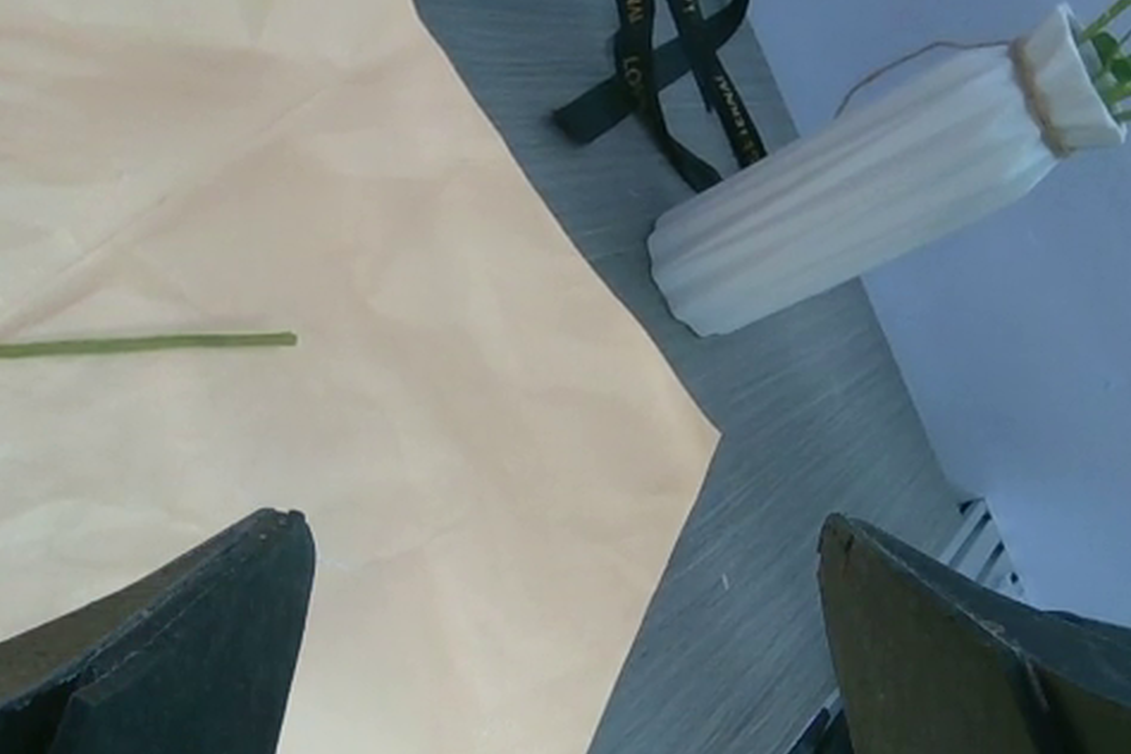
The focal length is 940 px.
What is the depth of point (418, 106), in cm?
43.2
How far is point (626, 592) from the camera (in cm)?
44.1
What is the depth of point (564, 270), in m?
0.48
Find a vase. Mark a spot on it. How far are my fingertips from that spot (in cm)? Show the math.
Where the fingertips would meet: pixel (563, 530), depth ≈ 14.9 cm
Vase: pixel (912, 165), depth ≈ 44.6 cm
Ahead = object depth − fingertip depth = 44.6 − 14.9 = 29.7 cm
Right of the fingertips ≈ 16.0 cm
Down from the fingertips ≈ -13.7 cm
Total distance = √(ahead² + right² + down²) = √(29.7² + 16.0² + (-13.7)²) = 36.4 cm
